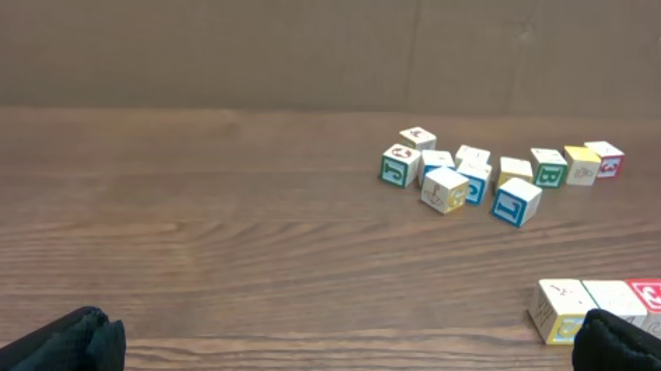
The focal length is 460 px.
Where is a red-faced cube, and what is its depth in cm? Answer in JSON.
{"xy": [609, 153], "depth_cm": 48.2}
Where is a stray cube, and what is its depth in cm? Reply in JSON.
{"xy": [560, 304], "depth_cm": 29.0}
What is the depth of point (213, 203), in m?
0.419
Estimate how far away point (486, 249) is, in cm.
38.1
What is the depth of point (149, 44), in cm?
57.4
